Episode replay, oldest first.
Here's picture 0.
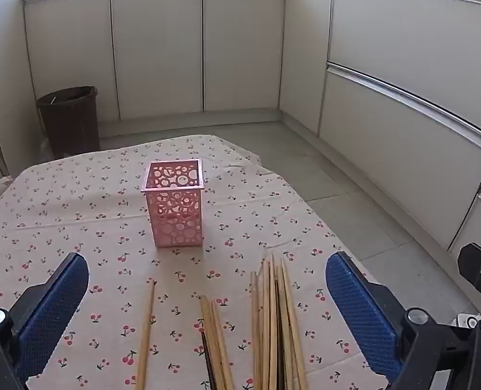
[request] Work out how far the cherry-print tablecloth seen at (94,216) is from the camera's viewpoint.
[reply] I'd estimate 45 cm.
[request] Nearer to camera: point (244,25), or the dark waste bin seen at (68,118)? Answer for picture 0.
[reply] The dark waste bin seen at (68,118), by the look of it.
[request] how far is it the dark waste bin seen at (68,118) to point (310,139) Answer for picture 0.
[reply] Looks like 103 cm.
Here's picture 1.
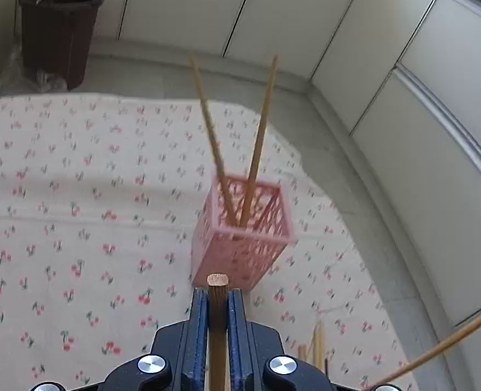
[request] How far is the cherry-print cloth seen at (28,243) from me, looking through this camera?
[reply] 30 cm or so.
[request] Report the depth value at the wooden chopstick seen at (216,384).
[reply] Somewhere near 11 cm.
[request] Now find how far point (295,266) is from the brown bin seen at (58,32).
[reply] About 83 cm apart.
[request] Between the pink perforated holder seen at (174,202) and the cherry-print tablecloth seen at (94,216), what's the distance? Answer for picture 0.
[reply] My estimate is 18 cm.
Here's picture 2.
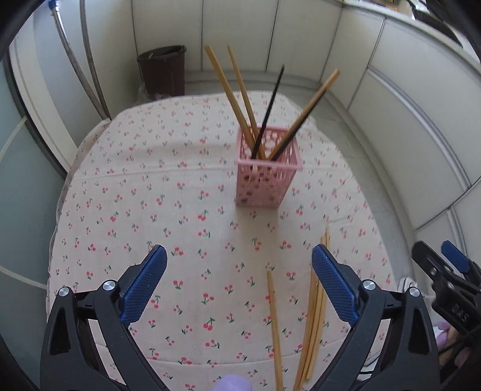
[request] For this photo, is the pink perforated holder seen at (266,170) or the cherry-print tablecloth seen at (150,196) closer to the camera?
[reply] The closer one is the pink perforated holder.
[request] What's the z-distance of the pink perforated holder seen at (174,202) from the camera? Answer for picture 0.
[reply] Depth: 36 cm.
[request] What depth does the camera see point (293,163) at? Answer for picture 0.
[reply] Point (293,163) sits about 120 cm away.
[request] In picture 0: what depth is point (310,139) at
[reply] That's 132 cm.
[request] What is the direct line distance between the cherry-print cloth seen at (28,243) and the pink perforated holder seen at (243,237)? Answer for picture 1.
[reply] I get 23 cm.
